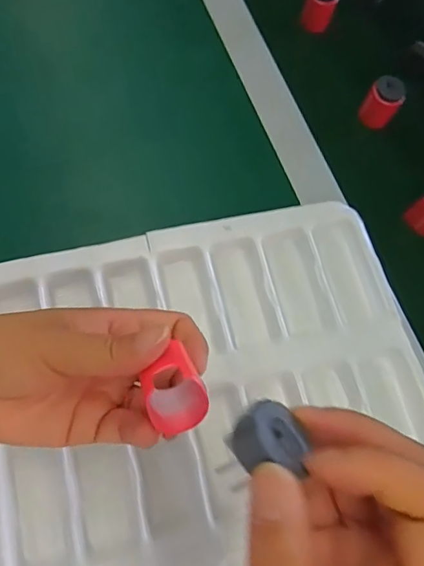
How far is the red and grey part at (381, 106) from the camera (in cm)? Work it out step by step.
Edges: (397, 78), (367, 128)
Real size ≈ 5.6 cm
Size in pixels = √((397 - 367)² + (128 - 78)²) = 58 px
Focal length ≈ 480 px
Distance from the camera = focal length × real size / size in pixels = 480 × 5.6 / 58 = 46.3 cm
